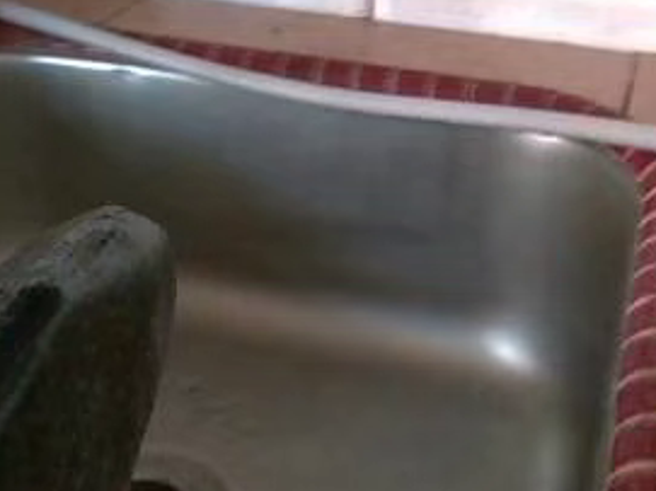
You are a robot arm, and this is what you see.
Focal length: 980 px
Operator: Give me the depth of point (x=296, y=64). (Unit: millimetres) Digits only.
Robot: 468
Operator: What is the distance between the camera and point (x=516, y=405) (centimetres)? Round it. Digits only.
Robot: 46
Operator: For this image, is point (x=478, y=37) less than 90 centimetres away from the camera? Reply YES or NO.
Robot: YES
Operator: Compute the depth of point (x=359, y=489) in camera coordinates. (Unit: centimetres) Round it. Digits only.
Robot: 45
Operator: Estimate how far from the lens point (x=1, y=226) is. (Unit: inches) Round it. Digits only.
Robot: 21
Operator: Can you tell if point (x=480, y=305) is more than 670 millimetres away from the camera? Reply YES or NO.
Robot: NO
